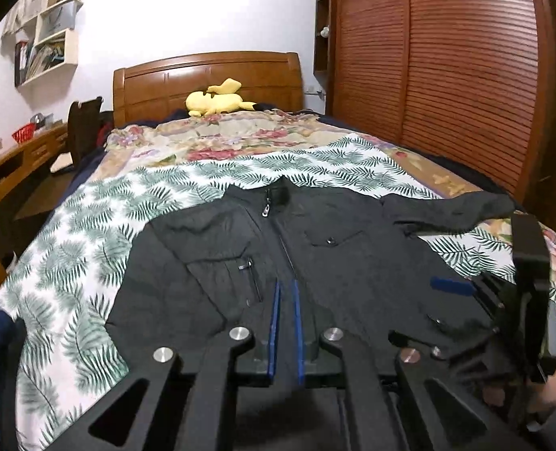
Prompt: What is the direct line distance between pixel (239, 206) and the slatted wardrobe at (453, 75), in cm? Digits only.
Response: 95.9

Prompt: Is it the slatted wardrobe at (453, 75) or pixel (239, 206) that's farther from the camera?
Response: slatted wardrobe at (453, 75)

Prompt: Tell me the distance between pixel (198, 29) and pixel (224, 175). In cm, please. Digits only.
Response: 150.8

